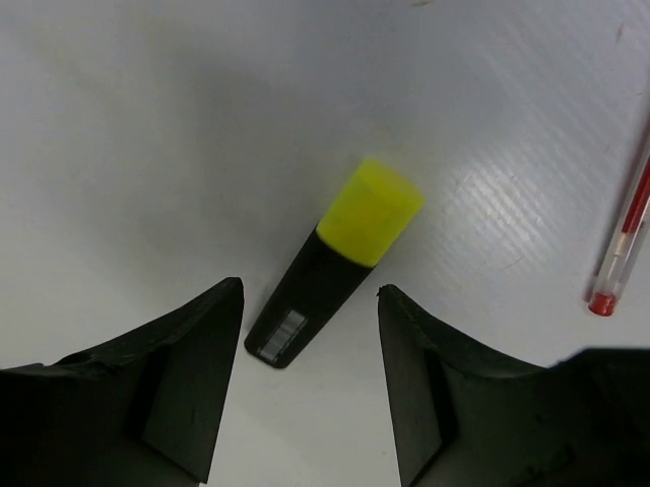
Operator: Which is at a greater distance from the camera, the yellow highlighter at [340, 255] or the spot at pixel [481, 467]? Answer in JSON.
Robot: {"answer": "yellow highlighter at [340, 255]"}
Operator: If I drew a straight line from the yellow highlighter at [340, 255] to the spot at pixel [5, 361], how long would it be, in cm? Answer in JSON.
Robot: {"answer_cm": 22.1}
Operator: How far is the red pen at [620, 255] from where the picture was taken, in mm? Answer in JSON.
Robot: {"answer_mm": 145}
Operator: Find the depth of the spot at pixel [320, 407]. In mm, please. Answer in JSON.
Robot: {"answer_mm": 207}
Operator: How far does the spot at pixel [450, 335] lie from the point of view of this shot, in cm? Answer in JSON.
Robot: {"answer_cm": 9.3}
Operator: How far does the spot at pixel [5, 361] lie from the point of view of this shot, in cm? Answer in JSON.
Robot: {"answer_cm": 23.2}
